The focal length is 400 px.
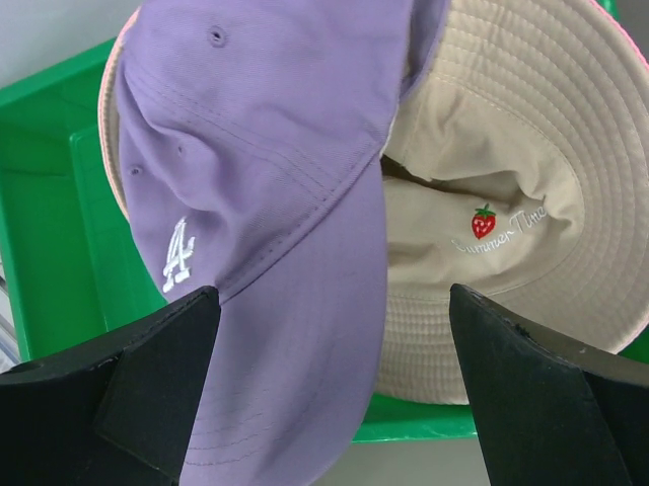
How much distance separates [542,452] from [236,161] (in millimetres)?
143

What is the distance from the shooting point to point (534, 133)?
6.91 inches

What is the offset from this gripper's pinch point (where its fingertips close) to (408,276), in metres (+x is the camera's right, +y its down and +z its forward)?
(0.044, 0.000, 0.080)

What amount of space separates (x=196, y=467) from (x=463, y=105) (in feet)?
0.616

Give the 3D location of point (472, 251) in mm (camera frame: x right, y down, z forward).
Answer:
(77, 4, 215)

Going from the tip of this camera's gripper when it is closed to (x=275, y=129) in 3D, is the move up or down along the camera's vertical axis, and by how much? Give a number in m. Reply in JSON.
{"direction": "up", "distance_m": 0.067}

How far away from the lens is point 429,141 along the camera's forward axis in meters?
0.191

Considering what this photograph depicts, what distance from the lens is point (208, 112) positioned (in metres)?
0.178

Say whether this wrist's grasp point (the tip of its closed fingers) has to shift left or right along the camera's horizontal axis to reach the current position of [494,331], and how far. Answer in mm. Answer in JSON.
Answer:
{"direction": "right", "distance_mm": 43}

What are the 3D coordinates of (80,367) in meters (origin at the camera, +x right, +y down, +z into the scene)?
(-0.047, 0.023, 0.074)

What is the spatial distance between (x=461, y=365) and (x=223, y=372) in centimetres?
8.7

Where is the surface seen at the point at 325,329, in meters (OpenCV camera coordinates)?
(-0.002, 0.029, 0.134)

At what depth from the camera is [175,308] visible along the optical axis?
0.116 m

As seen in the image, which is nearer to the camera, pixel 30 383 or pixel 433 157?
pixel 30 383

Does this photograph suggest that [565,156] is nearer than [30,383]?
No

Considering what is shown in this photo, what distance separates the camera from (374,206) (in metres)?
0.142

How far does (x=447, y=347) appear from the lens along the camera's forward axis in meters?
0.209

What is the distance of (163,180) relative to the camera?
19.3 cm

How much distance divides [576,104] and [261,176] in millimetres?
129

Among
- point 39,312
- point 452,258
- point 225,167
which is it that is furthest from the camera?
point 39,312

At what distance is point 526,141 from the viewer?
0.179 m

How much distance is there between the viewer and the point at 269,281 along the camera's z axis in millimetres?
147

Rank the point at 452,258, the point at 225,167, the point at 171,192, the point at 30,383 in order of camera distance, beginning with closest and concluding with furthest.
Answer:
the point at 30,383 < the point at 225,167 < the point at 171,192 < the point at 452,258

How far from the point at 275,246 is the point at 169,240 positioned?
69mm

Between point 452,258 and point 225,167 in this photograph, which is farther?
point 452,258

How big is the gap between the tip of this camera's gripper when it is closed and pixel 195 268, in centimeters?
6.2

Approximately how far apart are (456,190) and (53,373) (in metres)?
0.193
